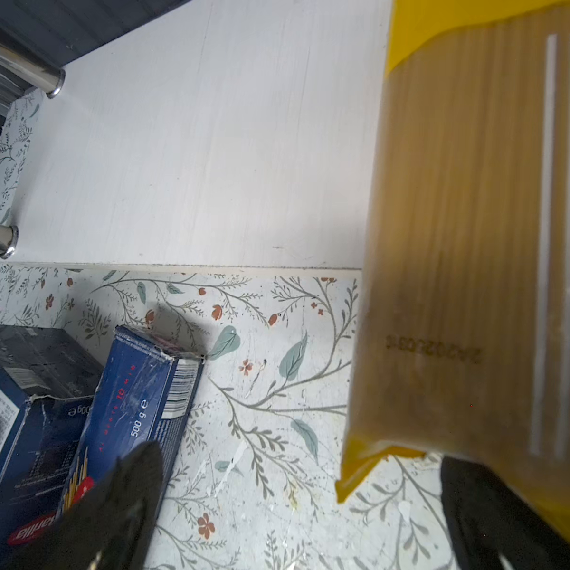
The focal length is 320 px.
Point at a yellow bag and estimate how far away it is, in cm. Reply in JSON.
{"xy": [489, 375], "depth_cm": 8.2}
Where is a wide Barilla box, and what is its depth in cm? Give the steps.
Location: (151, 376)
Opposite edges: (89, 416), (179, 444)
Size in pixels = √((179 - 89)² + (444 - 416)²) = 94 px
True size ≈ 6.8 cm
Depth = focal length · true size / size in pixels = 320 · 6.8 / 94 = 23.1 cm
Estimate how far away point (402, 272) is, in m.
0.102
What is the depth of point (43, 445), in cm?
22.5
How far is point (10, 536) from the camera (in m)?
0.225
